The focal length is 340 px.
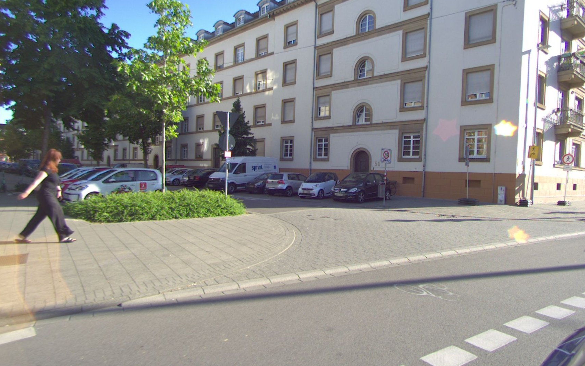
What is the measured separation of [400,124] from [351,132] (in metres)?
3.77

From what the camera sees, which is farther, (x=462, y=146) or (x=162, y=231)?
(x=462, y=146)

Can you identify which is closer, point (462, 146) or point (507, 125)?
point (507, 125)

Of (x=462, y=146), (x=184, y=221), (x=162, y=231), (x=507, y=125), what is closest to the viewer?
(x=162, y=231)

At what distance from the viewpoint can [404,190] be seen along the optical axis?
22.2 m

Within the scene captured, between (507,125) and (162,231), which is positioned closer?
(162,231)

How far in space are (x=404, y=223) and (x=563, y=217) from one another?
760cm

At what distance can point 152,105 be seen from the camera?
12.7 m

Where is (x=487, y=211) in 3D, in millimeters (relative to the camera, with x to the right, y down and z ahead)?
(8275, 1168, 14502)

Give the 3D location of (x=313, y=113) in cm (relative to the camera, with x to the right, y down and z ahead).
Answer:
(170, -537, 2735)

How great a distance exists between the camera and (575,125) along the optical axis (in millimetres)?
21109

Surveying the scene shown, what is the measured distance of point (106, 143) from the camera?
60.7 m

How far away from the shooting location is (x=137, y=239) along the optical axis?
6.98 meters

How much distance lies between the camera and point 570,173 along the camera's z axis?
912 inches

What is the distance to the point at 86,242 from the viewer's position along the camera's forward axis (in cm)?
662

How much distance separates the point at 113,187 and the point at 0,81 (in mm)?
9107

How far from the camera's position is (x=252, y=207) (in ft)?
45.2

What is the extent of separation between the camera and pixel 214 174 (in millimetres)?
23718

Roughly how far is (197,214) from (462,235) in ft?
24.7

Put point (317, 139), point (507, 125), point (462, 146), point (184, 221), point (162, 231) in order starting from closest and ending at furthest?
point (162, 231), point (184, 221), point (507, 125), point (462, 146), point (317, 139)

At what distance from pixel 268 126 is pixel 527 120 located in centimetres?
1986

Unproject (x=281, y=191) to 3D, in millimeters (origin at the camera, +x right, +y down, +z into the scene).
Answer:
(-685, 476, 21106)

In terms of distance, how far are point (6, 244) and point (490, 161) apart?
20.6 meters
